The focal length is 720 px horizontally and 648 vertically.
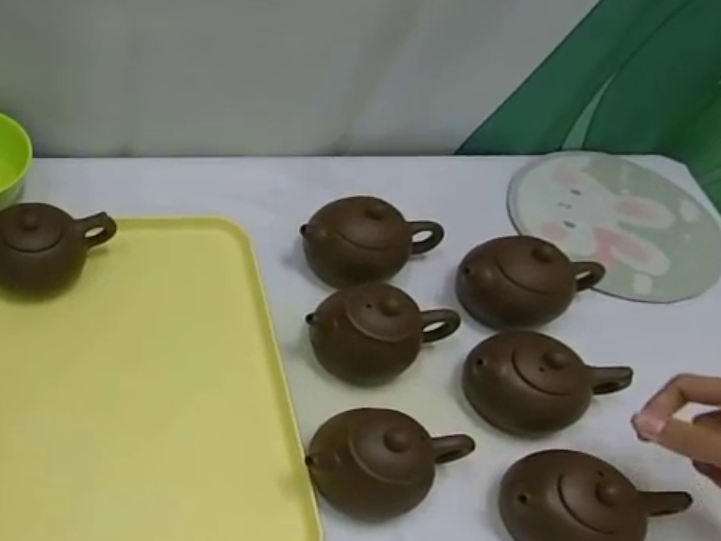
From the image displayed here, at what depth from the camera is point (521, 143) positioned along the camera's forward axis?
2.493 ft

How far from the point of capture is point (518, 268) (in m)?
0.586

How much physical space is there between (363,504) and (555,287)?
23.6 centimetres

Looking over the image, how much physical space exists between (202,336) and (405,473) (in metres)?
0.168

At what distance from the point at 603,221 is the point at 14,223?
0.503 meters

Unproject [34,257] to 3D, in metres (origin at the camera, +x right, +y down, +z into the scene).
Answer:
(-0.221, -0.012, 0.473)

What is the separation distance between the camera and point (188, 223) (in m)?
0.590

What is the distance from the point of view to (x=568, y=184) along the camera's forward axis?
75.2 centimetres

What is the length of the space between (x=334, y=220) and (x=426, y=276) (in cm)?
10.9

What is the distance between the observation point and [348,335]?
19.98 inches

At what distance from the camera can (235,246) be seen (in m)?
0.584

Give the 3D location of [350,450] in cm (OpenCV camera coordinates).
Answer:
(-0.5, 11.8, 44.5)

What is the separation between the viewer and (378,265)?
1.886 feet

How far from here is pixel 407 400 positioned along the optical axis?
54.8 centimetres

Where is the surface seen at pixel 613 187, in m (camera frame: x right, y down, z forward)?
(0.213, -0.080, 0.764)

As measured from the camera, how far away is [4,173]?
0.533m
